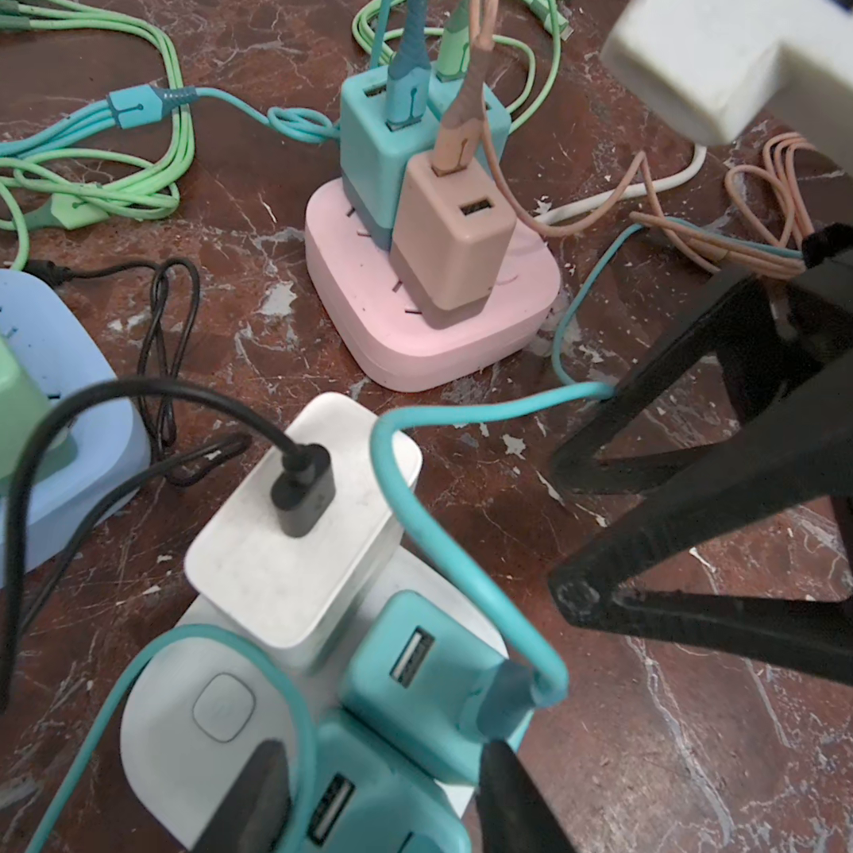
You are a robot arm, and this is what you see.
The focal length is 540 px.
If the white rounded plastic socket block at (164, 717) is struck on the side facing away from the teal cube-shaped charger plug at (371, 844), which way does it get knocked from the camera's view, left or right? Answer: right
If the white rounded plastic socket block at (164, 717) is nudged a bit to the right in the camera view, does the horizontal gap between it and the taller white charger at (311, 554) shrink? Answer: yes
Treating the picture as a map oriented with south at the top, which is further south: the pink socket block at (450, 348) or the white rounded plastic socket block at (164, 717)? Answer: the pink socket block
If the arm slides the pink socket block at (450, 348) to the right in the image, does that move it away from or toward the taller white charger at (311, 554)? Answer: away from
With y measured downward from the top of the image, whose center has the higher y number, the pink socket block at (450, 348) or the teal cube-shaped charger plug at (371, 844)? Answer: the teal cube-shaped charger plug
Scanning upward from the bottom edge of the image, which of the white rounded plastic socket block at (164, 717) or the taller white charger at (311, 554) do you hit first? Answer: the white rounded plastic socket block
